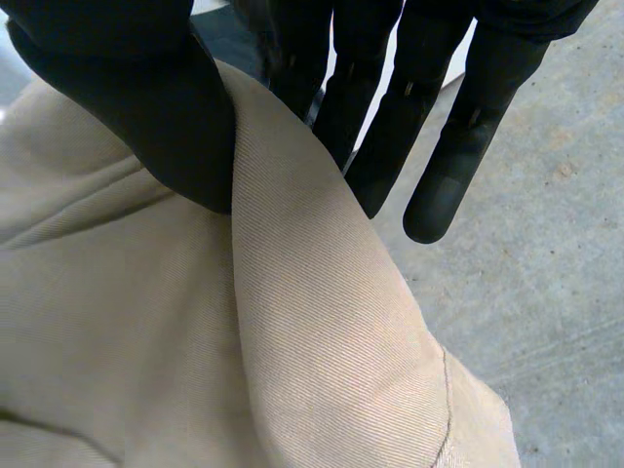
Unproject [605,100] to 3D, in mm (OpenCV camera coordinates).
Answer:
(498, -218, 637)

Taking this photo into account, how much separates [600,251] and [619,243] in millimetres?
26

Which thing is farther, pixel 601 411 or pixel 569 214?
pixel 569 214

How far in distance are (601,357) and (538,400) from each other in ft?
0.333

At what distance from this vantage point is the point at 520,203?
25.96 inches

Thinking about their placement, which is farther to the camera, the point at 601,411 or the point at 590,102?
the point at 590,102

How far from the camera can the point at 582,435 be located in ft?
1.639

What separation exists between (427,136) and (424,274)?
0.311m

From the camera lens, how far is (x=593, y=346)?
1.728 ft

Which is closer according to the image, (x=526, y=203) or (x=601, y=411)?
(x=601, y=411)

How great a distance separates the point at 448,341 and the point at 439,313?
1.98 inches

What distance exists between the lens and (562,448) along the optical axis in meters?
0.507

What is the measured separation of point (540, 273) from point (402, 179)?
0.333 metres

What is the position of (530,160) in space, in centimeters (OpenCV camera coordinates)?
(39.4, -12.5, 67.5)

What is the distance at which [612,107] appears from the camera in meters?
0.626

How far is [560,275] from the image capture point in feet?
1.912

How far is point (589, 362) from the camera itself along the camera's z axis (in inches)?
20.60

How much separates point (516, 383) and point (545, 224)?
25.6 cm

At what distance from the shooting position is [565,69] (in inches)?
27.59

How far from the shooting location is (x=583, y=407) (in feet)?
1.671

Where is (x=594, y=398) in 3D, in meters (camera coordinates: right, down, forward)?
(0.380, 0.223, 0.507)
